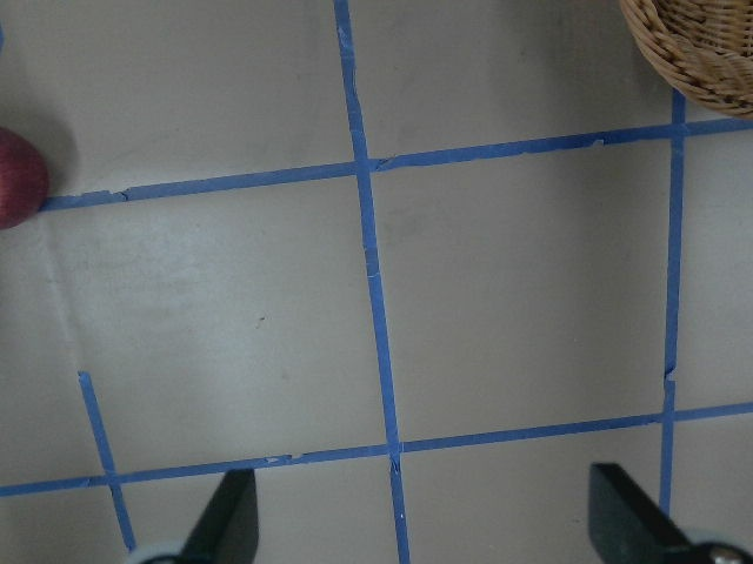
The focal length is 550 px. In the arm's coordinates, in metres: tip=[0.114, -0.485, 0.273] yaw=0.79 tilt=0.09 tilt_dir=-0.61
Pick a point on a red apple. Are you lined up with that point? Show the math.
Red apple: pixel (25, 179)
Where the gripper would land: (389, 287)
Error right in the picture ≈ -0.248 m
Error up in the picture ≈ 0.092 m
Picture right, in the arm's axes = (cos(yaw), sin(yaw)) = (cos(0.79), sin(0.79)) = (0.704, 0.710)
Picture up, in the arm's axes = (-sin(yaw), cos(yaw)) = (-0.710, 0.704)
Move = error right × picture right + error up × picture up = -0.248 × (0.704, 0.710) + 0.092 × (-0.710, 0.704) = (-0.240, -0.111) m
New position = tip + move = (0.114, -0.485) + (-0.240, -0.111) = (-0.126, -0.596) m
Length of the move = √((-0.240)² + (-0.111)²) = 0.264 m
Lined up (within 0.02 m)? 0.264 ≥ 0.02, so no
